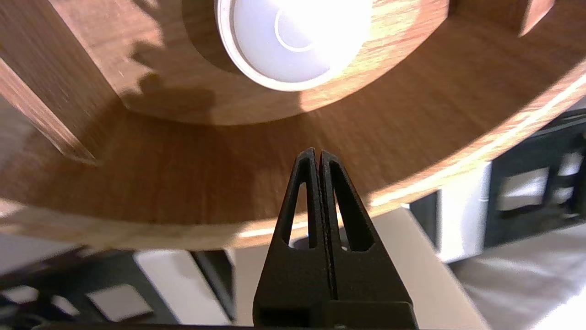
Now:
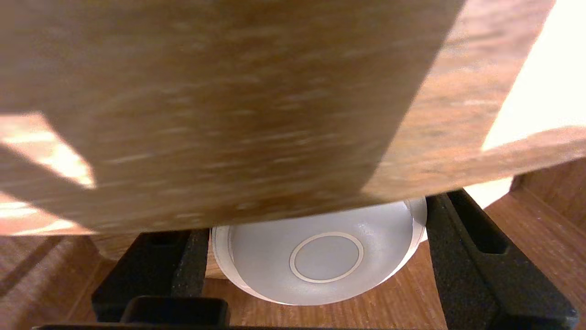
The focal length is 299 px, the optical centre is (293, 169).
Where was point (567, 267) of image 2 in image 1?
[471, 60]
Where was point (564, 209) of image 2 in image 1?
[474, 22]
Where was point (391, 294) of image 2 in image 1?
[352, 115]
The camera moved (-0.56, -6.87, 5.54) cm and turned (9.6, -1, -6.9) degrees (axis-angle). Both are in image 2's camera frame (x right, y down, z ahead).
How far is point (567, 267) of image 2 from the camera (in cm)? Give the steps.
Same point in image 1: (471, 60)
Lens distortion: small
Without the rotation = (471, 60) rotated by (-9.6, 1, 6.9) degrees = (479, 134)
Shift in y = 134 − 267 = -133 px
Pixels from centre = 134 − 169 = -35 px
Depth = (focal length × move down − pixels from centre × move ahead) ÷ shift = (299 × (-6.87) − (-35) × 5.54) ÷ (-133) = (-2054.13 − (-193.9)) ÷ (-133) = -1860.23 ÷ (-133) = 14.0 cm
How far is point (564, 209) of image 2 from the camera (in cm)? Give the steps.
Same point in image 1: (474, 22)
Lens distortion: small
Without the rotation = (474, 22) rotated by (-9.6, 1, 6.9) degrees = (483, 100)
Shift in y = 100 − 209 = -109 px
Pixels from centre = 100 − 169 = -69 px
Depth = (focal length × move down − pixels from centre × move ahead) ÷ shift = (299 × (-6.87) − (-69) × 5.54) ÷ (-109) = (-2054.13 − (-382.26)) ÷ (-109) = -1671.87 ÷ (-109) = 15.3 cm
